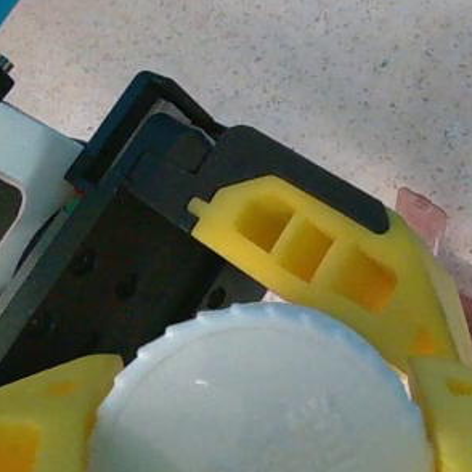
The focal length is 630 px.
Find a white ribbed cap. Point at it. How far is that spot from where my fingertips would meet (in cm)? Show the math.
Where the fingertips would meet: at (265, 392), depth ~ 9.3 cm
White ribbed cap: at (259, 421), depth ~ 7.2 cm
Ahead = object depth - fingertip depth = 7.2 - 9.3 = -2.1 cm
Right of the fingertips ~ -0.1 cm
Down from the fingertips ~ -0.4 cm
Straight-line distance = sqrt(ahead**2 + right**2 + down**2) = sqrt((-2.1)**2 + (-0.1)**2 + (-0.4)**2) = 2.1 cm
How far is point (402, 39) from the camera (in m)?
0.387
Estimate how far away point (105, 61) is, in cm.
52.8
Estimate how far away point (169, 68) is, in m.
0.485
